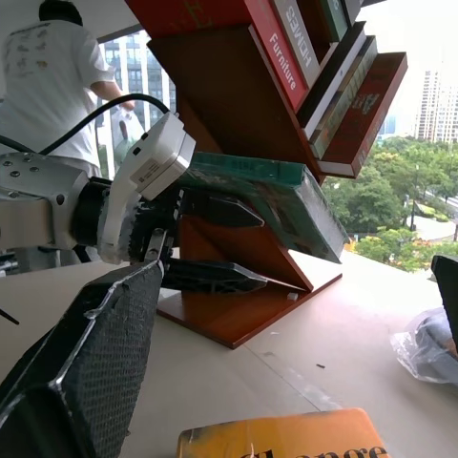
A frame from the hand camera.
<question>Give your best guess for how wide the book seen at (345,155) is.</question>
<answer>4.7 centimeters</answer>
